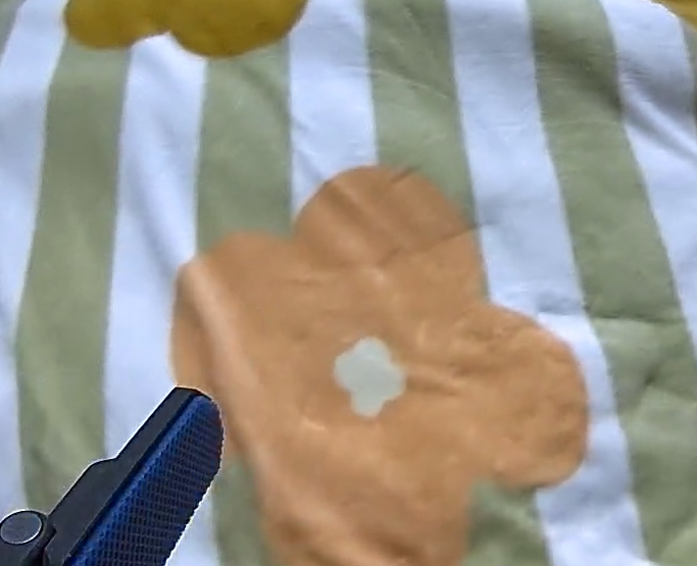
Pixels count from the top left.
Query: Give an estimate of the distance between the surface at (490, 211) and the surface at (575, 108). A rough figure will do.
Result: 12 centimeters
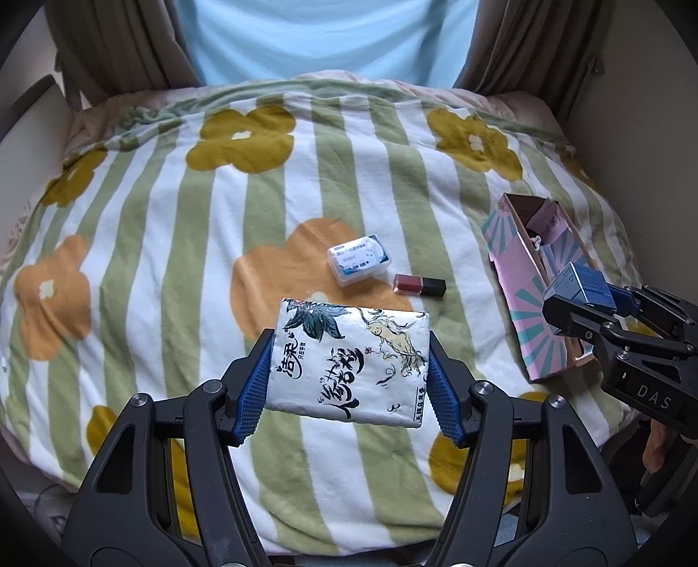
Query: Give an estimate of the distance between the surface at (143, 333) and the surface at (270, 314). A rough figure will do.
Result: 21 centimeters
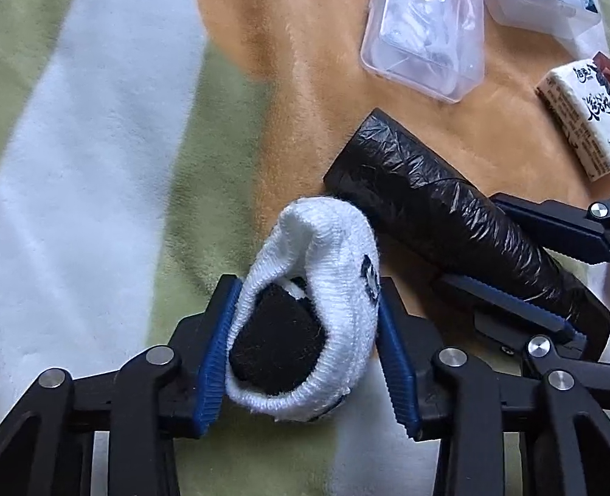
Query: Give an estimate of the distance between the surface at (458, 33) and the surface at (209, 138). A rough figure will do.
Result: 12 centimeters
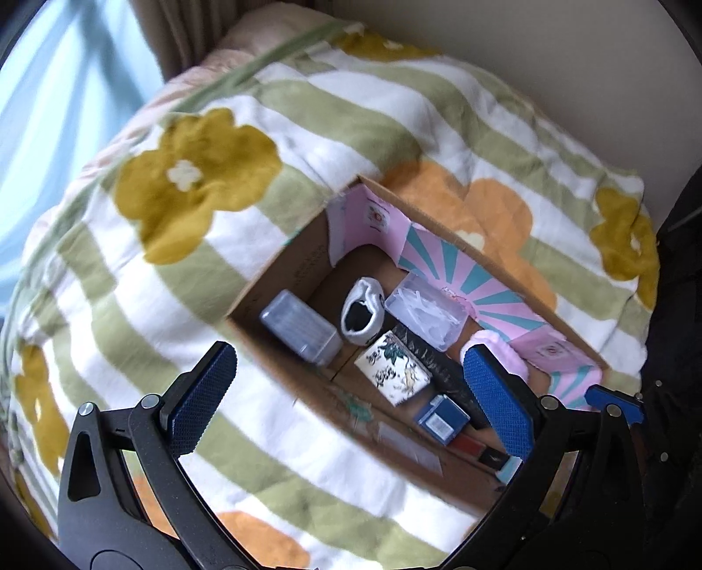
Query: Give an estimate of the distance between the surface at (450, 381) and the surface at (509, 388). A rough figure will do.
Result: 19 centimeters
